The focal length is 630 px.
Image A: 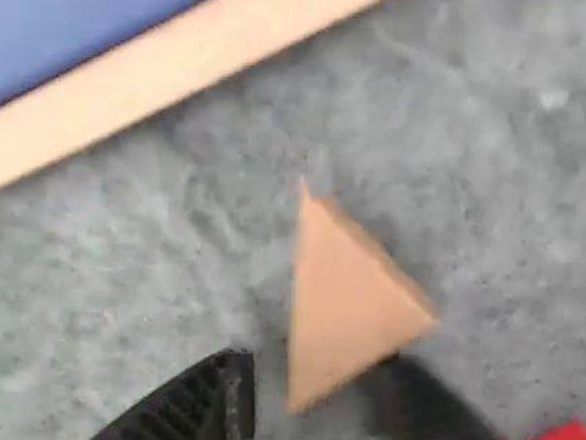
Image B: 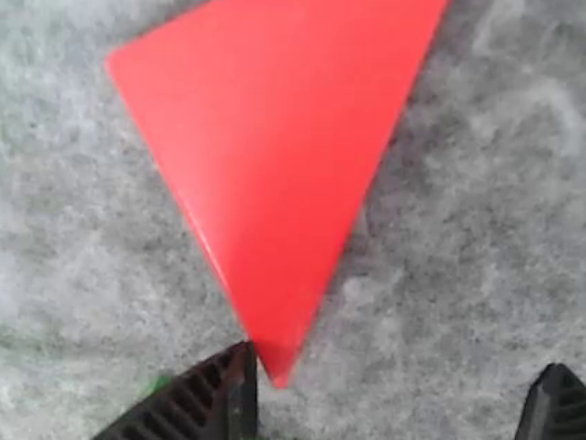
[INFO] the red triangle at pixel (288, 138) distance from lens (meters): 0.110
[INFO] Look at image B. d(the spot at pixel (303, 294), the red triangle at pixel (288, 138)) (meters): 0.029
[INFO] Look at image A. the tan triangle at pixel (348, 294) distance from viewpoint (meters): 0.114
